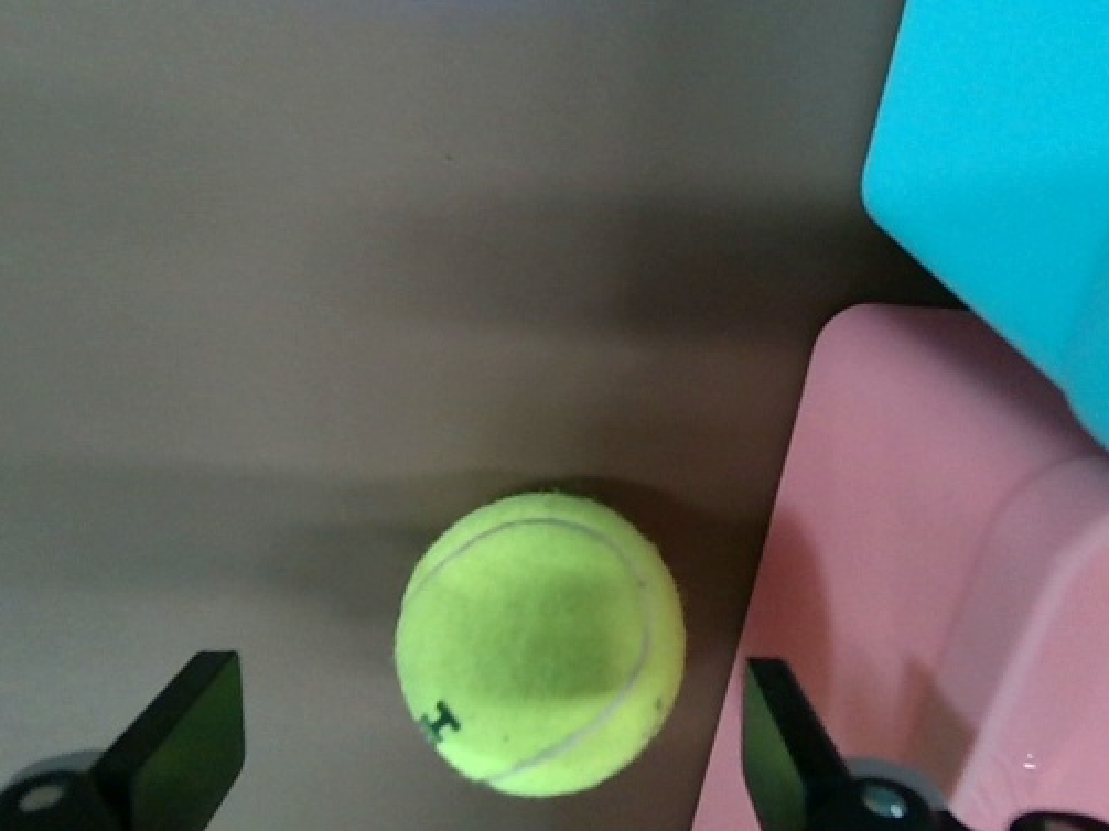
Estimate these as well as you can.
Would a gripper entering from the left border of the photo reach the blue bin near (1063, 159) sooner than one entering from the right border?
no

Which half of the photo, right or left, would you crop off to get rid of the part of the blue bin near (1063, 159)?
right

